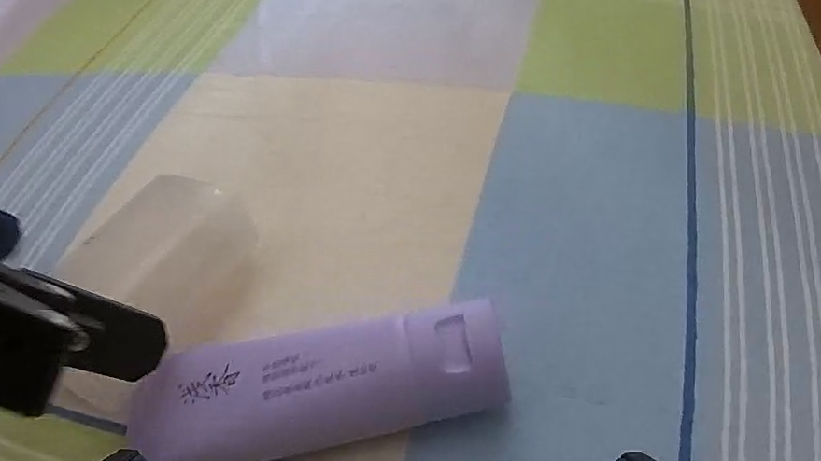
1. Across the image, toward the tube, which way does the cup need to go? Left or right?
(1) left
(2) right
2
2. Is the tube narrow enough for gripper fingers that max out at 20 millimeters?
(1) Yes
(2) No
2
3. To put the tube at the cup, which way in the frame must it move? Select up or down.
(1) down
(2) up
2
